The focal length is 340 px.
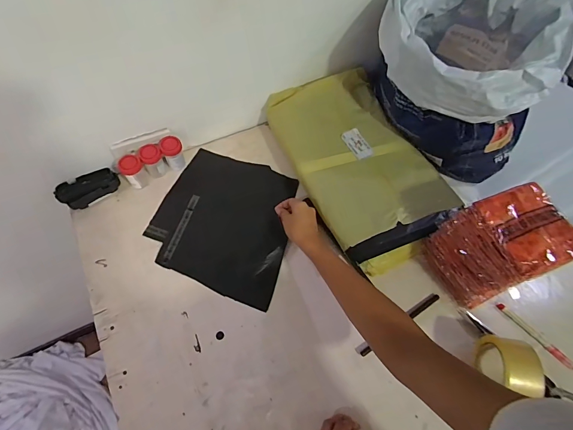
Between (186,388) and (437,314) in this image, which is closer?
(186,388)

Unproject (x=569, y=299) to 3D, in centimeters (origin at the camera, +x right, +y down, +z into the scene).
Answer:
(51.7, 15.5, 64.0)

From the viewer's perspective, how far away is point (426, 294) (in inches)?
25.09

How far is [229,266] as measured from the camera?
64.7cm

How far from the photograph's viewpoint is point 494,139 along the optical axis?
2.113 feet

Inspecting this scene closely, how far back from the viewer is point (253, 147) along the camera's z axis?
0.786 metres

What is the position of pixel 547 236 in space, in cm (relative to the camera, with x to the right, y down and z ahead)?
(37.4, 3.0, 50.0)

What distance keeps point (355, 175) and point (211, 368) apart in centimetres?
44.2

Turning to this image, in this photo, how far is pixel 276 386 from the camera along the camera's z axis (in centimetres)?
54.7

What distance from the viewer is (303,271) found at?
2.117 feet

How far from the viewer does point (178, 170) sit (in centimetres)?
74.6

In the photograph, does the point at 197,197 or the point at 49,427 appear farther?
the point at 49,427

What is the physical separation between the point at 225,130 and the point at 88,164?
299 mm

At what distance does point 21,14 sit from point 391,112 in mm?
696

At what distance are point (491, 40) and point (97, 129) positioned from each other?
0.849 m

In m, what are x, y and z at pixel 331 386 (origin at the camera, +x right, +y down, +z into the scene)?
(0.071, 0.274, 0.546)

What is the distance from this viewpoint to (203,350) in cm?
57.3

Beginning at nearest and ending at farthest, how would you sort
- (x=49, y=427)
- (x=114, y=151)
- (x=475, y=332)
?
(x=475, y=332) → (x=114, y=151) → (x=49, y=427)

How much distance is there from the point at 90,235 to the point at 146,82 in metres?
0.327

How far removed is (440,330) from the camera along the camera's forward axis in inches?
23.65

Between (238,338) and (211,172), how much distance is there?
1.180 feet

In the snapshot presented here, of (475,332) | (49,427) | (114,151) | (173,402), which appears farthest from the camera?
(49,427)

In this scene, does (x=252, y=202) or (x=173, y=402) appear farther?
(x=252, y=202)
